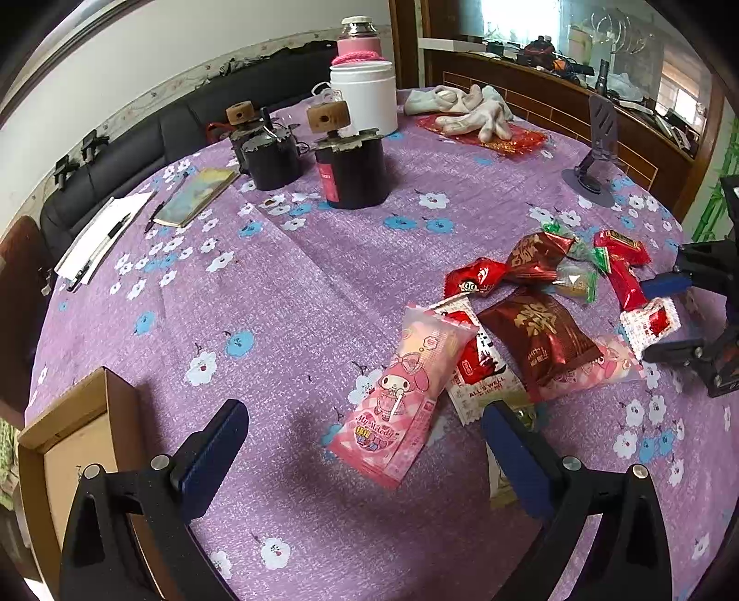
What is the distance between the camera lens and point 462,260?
19.1 centimetres

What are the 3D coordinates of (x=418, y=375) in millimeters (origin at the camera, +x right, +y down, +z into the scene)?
(25, 27, 130)

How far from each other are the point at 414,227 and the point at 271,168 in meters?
0.164

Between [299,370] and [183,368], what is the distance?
3.42 inches

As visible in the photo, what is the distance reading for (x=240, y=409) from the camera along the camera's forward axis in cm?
10.2

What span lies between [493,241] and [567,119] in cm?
86.6

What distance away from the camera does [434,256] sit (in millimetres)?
195

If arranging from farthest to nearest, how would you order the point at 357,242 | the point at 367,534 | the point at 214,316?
the point at 357,242, the point at 214,316, the point at 367,534

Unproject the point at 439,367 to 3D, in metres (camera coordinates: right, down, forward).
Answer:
(0.035, 0.023, 0.132)

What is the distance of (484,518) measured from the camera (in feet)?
0.343

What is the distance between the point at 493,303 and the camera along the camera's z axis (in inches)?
6.75

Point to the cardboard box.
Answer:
[69,430]

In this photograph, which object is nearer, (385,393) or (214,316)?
(385,393)

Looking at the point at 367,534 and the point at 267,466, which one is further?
the point at 267,466

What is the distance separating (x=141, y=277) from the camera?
0.225 meters

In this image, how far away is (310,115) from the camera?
177mm

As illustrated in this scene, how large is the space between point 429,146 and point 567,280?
237mm

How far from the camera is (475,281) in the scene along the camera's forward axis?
0.162 m
